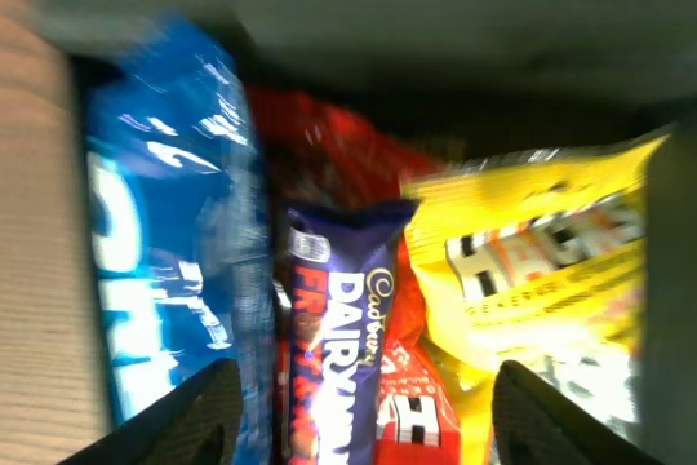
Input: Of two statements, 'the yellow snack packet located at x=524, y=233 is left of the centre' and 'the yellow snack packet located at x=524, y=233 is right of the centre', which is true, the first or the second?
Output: the second
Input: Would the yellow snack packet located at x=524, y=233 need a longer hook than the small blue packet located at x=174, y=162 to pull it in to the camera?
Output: yes
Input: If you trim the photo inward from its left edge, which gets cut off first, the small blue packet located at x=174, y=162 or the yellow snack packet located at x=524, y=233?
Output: the small blue packet
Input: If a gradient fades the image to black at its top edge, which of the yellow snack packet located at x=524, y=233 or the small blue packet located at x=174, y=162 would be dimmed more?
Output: the small blue packet
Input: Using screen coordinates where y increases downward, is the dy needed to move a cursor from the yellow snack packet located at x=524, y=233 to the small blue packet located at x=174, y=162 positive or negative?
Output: negative
